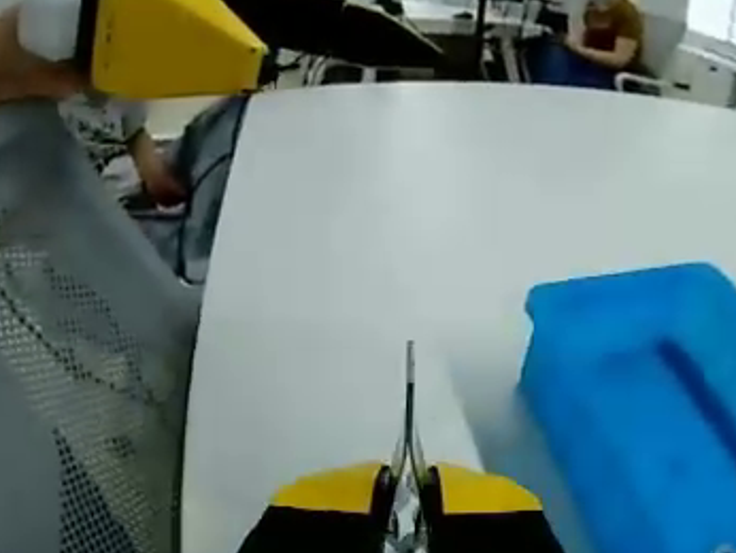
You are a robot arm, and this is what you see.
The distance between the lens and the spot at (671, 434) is 7 inches.
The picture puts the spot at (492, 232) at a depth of 12 inches.
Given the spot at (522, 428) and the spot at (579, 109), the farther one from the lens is the spot at (579, 109).
